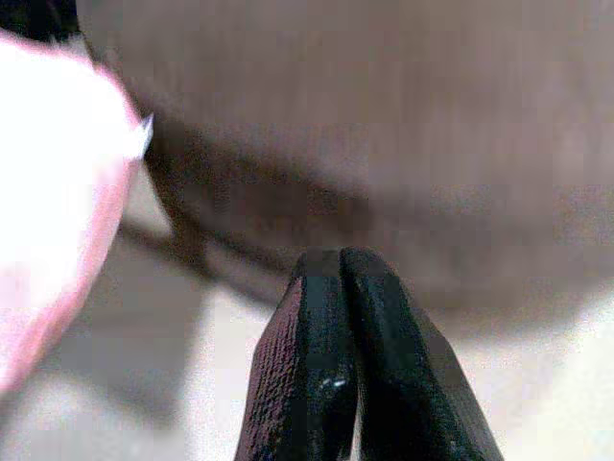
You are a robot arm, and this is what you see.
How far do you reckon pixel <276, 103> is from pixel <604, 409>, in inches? 24.8 inches
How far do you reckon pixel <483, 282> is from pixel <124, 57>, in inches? 13.7 inches
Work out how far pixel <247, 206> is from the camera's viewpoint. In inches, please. 12.9 inches
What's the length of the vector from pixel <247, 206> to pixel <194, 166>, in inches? 2.1 inches
